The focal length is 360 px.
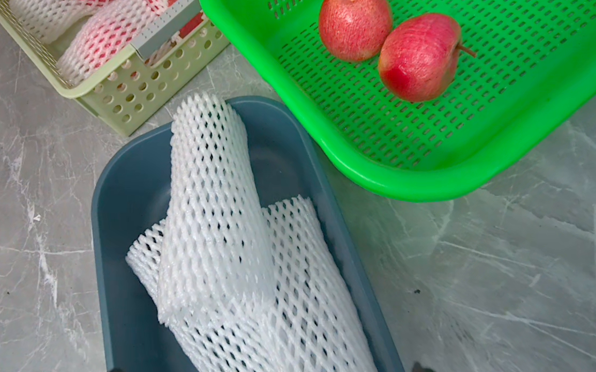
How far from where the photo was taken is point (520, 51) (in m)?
0.33

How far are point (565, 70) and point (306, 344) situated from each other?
0.30 m

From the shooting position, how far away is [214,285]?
0.19 meters

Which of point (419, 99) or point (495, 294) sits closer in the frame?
point (495, 294)

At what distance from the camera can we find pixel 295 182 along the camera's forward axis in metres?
0.31

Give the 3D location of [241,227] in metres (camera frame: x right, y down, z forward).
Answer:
(-0.035, 0.023, 0.215)

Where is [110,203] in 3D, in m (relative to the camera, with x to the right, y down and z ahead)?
(-0.143, 0.013, 0.263)

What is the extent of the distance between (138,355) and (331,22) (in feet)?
0.92

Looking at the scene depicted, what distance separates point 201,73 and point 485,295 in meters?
0.31

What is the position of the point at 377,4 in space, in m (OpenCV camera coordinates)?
(0.062, -0.137, 0.296)

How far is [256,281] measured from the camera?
20.4cm

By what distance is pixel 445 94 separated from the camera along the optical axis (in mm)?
321

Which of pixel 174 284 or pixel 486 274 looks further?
pixel 486 274

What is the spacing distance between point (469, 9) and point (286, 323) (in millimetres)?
314

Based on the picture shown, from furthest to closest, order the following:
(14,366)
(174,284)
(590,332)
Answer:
(14,366), (590,332), (174,284)

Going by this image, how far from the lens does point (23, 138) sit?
0.36 m

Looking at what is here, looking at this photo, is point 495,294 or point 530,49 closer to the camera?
point 495,294

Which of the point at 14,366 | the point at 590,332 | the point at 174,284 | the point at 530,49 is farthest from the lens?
the point at 530,49

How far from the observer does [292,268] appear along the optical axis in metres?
0.24

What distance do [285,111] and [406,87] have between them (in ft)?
0.32

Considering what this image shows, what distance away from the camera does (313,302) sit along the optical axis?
0.23m

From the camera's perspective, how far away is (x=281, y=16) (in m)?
0.36

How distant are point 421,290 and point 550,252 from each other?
0.09m
